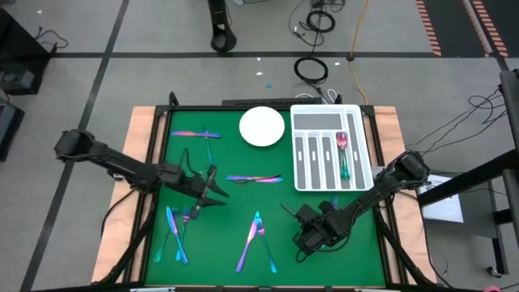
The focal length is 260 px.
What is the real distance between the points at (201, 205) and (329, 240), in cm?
39.5
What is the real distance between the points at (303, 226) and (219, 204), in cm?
30.3
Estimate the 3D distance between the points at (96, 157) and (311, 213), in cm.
66.5
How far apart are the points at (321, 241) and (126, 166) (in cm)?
61.4
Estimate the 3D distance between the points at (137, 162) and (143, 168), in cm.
2.5
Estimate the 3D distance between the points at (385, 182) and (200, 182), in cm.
50.8
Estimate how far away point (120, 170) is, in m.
0.844
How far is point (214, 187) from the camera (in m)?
0.832
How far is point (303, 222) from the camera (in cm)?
84.3
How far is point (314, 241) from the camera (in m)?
0.737
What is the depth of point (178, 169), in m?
0.759
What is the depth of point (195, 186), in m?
0.765
